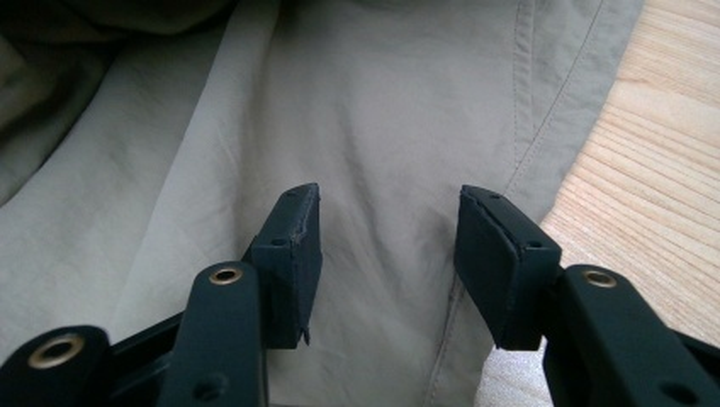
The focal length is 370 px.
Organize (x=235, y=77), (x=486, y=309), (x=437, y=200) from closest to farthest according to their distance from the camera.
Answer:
(x=486, y=309)
(x=437, y=200)
(x=235, y=77)

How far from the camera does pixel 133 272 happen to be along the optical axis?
0.095 meters

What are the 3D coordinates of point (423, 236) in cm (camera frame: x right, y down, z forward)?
(1.7, 0.9, 9.7)

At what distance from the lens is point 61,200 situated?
4.25 inches

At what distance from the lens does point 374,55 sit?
14.0 cm

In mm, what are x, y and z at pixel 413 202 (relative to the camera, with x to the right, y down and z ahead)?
(15, 0, 101)

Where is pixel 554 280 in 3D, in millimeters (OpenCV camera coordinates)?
(37, 15, 69)

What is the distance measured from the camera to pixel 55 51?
0.138m

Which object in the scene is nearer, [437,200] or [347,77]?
[437,200]

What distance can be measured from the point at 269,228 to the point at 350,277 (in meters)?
0.028

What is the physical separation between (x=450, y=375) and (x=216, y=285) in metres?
0.055

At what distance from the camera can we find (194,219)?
0.100 m

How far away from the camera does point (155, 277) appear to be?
3.71 inches

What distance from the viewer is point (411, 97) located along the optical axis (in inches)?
4.92

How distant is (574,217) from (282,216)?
0.094 metres

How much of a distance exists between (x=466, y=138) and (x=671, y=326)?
0.257 feet

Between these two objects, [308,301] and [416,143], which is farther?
[416,143]

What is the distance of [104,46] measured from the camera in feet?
0.494

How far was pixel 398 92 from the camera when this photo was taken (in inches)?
4.98

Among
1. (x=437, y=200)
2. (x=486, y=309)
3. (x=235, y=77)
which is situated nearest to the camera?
(x=486, y=309)

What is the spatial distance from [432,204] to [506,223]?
0.028 meters

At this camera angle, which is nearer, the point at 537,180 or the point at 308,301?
the point at 308,301

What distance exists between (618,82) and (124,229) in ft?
0.604
